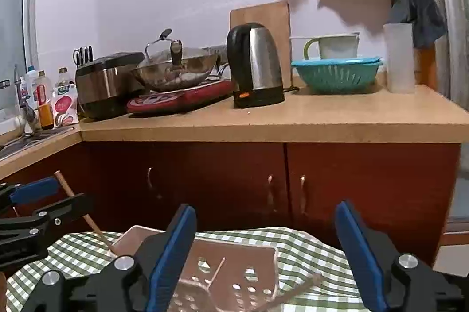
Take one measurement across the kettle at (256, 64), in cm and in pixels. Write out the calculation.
Actual size: about 13.8 cm
Edge pixels: (229, 68), (278, 61)
Apparent size = sqrt((278 - 229)^2 + (68 - 61)^2) = 49 px
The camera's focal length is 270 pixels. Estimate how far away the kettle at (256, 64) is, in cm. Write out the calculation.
Distance from the camera = focal length * actual size / apparent size = 270 * 13.8 / 49 = 76.0 cm
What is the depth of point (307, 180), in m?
0.574
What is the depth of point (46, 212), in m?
0.149
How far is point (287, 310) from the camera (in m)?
0.320
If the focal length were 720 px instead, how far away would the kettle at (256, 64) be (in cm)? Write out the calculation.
Distance from the camera = focal length * actual size / apparent size = 720 * 13.8 / 49 = 202.8 cm
